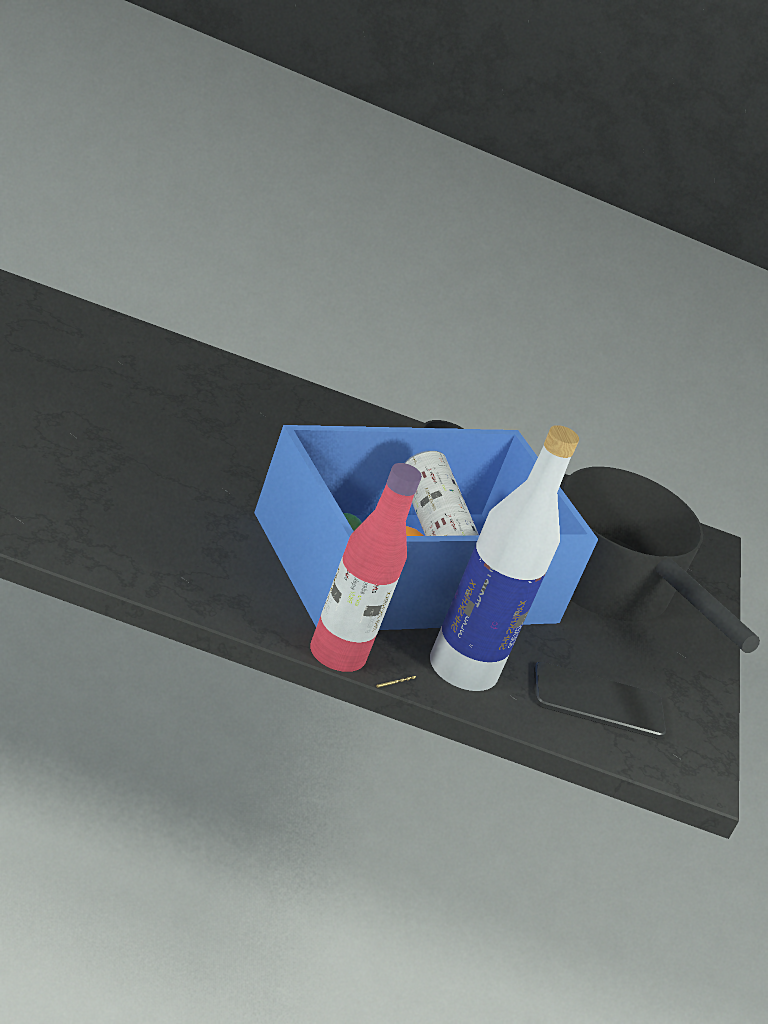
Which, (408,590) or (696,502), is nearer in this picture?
(408,590)

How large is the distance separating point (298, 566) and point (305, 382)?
1.374 ft

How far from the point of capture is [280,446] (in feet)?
6.544

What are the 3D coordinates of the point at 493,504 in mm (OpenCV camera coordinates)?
(128, -9, 2164)

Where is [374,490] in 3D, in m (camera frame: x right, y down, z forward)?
(-0.011, -0.024, 2.092)

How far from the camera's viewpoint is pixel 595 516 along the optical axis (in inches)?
87.24

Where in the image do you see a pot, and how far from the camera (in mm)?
(644, 530), 2211 mm

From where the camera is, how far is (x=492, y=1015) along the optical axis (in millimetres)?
2638

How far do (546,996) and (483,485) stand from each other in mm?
923

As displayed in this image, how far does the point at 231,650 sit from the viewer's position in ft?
6.150

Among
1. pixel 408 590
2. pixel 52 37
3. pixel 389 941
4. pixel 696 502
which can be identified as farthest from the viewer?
pixel 52 37

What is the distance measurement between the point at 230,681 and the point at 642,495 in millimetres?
1064

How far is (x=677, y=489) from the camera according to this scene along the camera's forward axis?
401.1 cm

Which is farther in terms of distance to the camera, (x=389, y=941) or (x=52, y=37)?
(x=52, y=37)

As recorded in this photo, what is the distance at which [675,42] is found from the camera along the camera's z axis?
4.921 meters

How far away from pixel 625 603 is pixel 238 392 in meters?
0.537

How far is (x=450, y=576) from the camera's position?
1941mm

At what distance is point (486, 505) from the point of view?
2.177 meters
